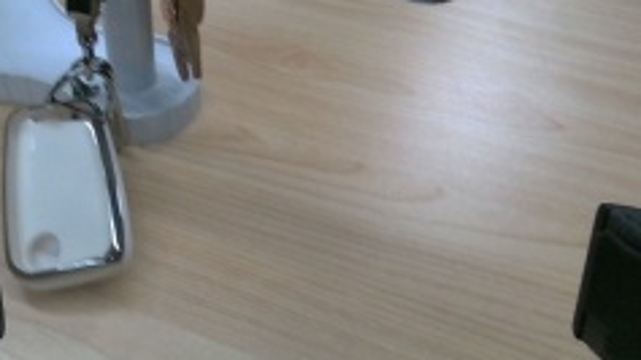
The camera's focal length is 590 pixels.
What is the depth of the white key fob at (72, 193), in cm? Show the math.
Actual size ≈ 3.9 cm
Edge pixels: (7, 200), (123, 189)
Size in pixels = sqrt((123 - 7)^2 + (200 - 189)^2) = 117 px
Depth = focal length * actual size / size in pixels = 590 * 3.9 / 117 = 19.7 cm
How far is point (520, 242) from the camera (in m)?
0.22
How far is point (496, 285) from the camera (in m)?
0.21
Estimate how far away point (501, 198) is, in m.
0.23
